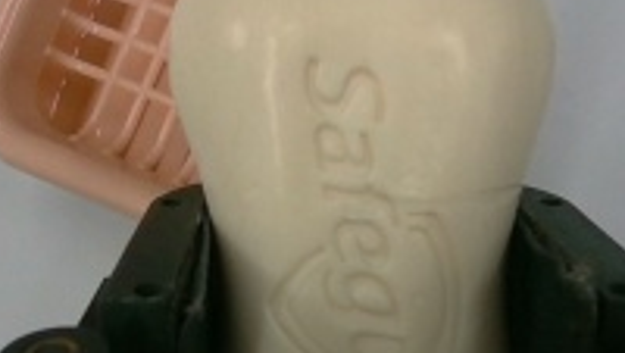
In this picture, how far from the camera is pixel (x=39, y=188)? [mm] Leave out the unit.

178

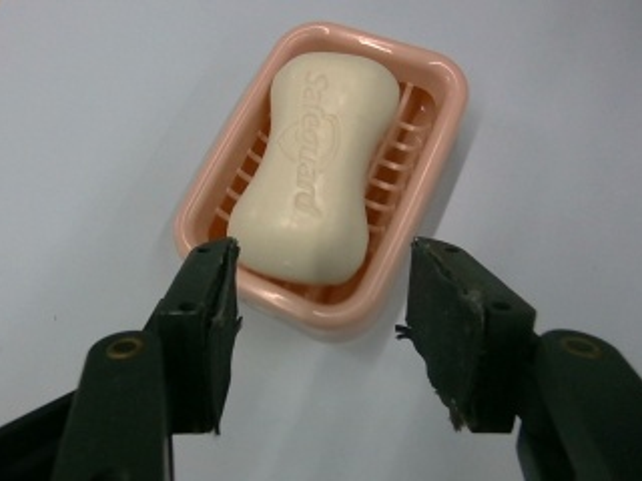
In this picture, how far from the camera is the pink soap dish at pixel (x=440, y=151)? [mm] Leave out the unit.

171

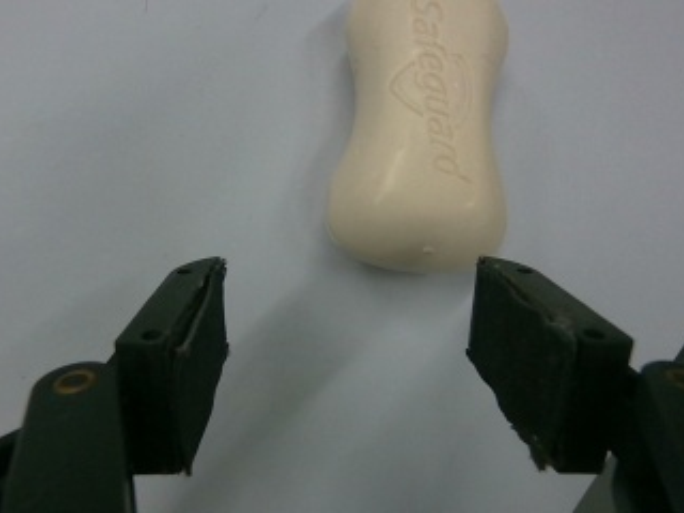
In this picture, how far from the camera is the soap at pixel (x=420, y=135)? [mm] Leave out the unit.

124

